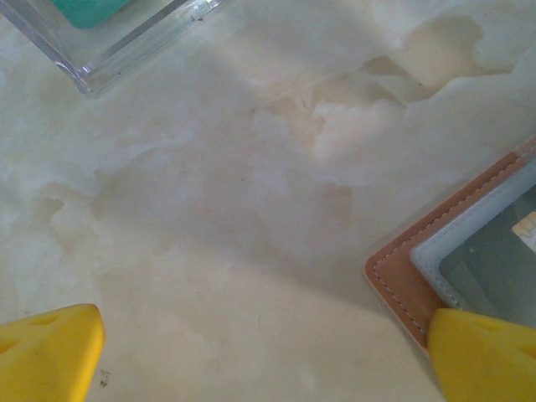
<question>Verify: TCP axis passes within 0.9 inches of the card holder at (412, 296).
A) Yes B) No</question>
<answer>B)</answer>
